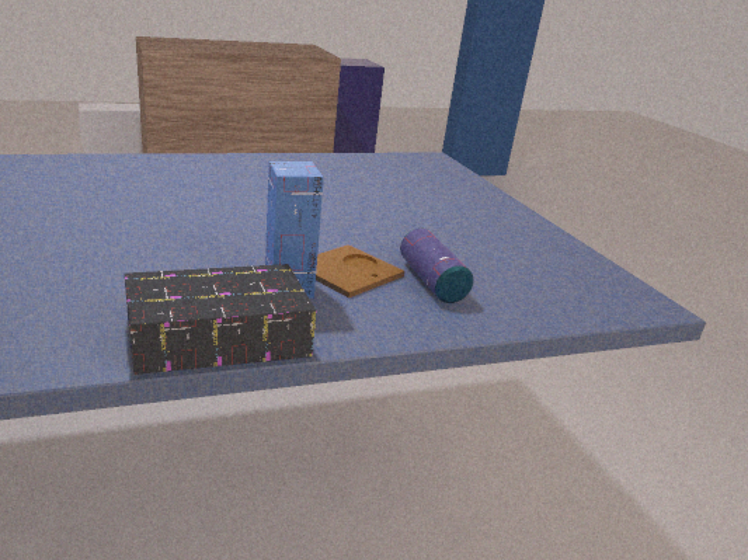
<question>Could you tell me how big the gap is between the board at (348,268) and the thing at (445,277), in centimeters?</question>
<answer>roughly 1.1 cm</answer>
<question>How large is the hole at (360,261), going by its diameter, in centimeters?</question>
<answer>roughly 4.8 cm</answer>
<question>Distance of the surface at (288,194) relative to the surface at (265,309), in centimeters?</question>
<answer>roughly 15.6 cm</answer>
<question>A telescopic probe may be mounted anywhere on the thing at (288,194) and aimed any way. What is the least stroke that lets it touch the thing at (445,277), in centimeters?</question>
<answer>roughly 14.6 cm</answer>
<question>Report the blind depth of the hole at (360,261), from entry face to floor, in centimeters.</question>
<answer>roughly 0.6 cm</answer>
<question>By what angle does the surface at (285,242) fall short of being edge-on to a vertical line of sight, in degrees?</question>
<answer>roughly 0°</answer>
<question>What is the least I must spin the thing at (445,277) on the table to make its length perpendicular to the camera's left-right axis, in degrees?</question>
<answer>roughly 22°</answer>
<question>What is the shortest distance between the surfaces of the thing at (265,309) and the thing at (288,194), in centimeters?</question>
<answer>roughly 2.0 cm</answer>
